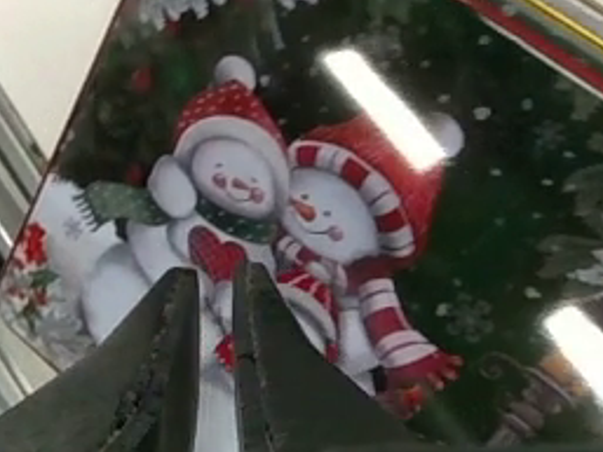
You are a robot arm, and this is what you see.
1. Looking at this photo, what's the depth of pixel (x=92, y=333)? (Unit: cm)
Approximately 11.0 cm
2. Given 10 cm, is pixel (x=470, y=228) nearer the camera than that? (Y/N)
N
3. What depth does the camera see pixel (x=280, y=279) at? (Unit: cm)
Approximately 24.0 cm
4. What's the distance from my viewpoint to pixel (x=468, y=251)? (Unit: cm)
Approximately 21.6 cm
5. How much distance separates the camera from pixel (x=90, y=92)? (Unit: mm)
Approximately 255 mm
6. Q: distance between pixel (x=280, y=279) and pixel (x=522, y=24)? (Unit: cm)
Approximately 8.8 cm
